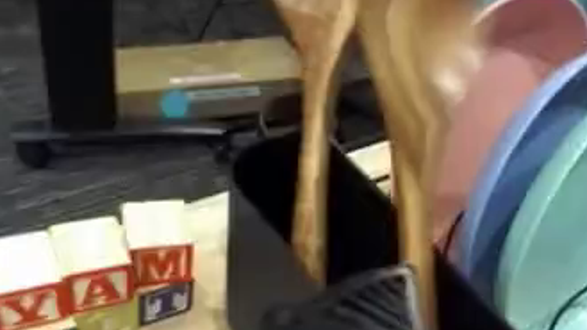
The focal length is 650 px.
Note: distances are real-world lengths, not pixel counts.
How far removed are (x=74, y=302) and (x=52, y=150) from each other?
57.09 inches

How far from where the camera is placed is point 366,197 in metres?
0.270

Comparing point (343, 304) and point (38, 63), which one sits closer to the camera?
point (343, 304)

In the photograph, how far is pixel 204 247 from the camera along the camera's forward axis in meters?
0.393

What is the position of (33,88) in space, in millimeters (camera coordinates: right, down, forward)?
(-692, -200, 1861)

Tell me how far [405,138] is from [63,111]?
1.444 m

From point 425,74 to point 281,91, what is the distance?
66.09 inches

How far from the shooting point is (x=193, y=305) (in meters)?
0.360

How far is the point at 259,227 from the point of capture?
23.9 cm

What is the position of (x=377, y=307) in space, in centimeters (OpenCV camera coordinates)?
(2.1, 3.6, 16.2)

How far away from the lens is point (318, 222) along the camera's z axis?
266mm

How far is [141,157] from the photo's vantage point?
172.0 centimetres

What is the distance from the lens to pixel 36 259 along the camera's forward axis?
29.4 cm

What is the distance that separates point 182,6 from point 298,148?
2.116m

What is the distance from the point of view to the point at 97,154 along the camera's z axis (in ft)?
5.580

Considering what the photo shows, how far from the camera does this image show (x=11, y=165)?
1.627 m

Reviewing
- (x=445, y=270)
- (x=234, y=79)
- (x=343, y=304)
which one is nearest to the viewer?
(x=343, y=304)

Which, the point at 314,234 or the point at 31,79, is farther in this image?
the point at 31,79

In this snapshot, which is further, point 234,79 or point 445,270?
point 234,79

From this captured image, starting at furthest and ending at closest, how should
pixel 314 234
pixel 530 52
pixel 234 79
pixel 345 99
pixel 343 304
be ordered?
pixel 234 79 > pixel 345 99 > pixel 530 52 > pixel 314 234 > pixel 343 304

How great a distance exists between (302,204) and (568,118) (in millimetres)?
139

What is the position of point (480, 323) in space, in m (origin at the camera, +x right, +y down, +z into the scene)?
(0.068, 0.058, 0.228)

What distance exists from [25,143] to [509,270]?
1.475 metres
